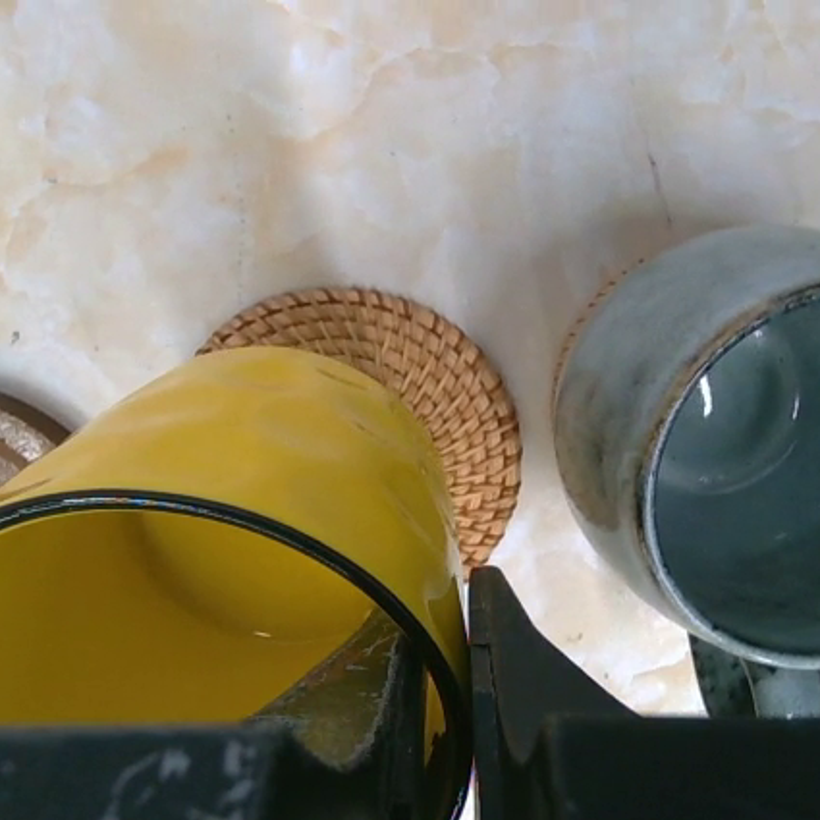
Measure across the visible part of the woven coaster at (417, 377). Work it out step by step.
True size ≈ 9.4 cm
Edge pixels: (274, 297), (518, 494)
Size in pixels = sqrt((518 - 274)^2 + (494 - 297)^2) = 314 px
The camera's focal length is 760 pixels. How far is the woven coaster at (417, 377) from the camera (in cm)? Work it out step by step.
Distance = focal length * true size / size in pixels = 760 * 9.4 / 314 = 22.8 cm
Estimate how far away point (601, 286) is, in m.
0.223
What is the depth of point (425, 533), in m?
0.123
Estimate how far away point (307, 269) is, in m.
0.218
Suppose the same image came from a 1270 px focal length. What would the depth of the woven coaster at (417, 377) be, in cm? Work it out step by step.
Distance = focal length * true size / size in pixels = 1270 * 9.4 / 314 = 38.0 cm
